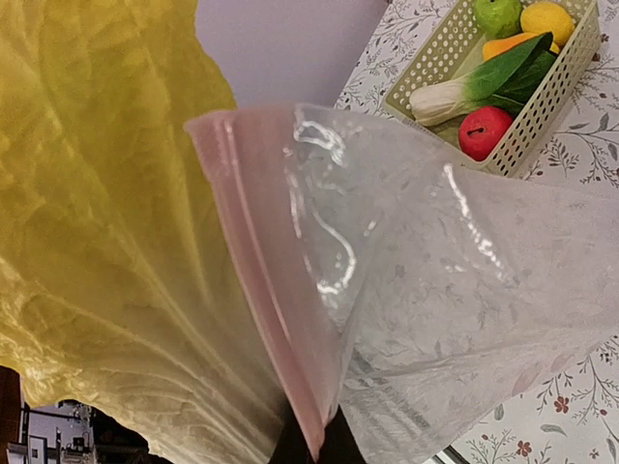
### How far off is pixel (485, 130) from whoever took this picture?
A. 611 mm
B. 330 mm
B

### Which has the larger depth value, pixel (238, 87) or pixel (517, 154)?
A. pixel (517, 154)
B. pixel (238, 87)
B

### Find which of pixel (581, 262) and pixel (335, 48) lies farther from the camera.
A. pixel (581, 262)
B. pixel (335, 48)
B

### Is pixel (388, 29) out past 1000 mm from the camera?
A. Yes
B. No
B

### what is distance of pixel (540, 224) to the camera
A. 64 mm
B. 278 mm
C. 134 mm
D. 31 mm
B

### So how far is pixel (388, 29) from pixel (581, 262)?
A. 334 mm
B. 609 mm
C. 184 mm
B

